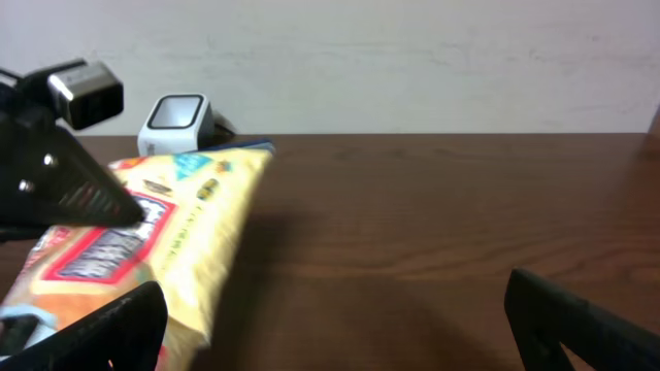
With pixel (486, 19) set to zero depth, pixel (405, 131) sits at 0.095 meters.
With pixel (76, 255) set to zero depth, pixel (390, 331) sits at 0.085 meters.
With pixel (36, 146) set to zero depth, pixel (607, 243) sits at 0.154 meters.
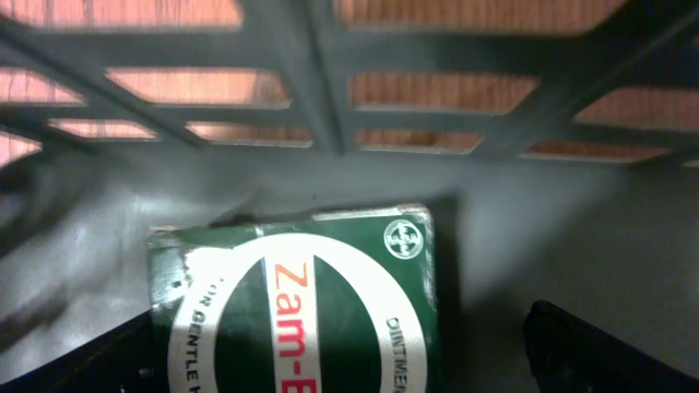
With pixel (329, 59) set to zero depth, pixel (329, 290) sits at 0.021 meters.
With pixel (277, 249) set to zero depth, pixel (45, 293) sits at 0.027 meters.
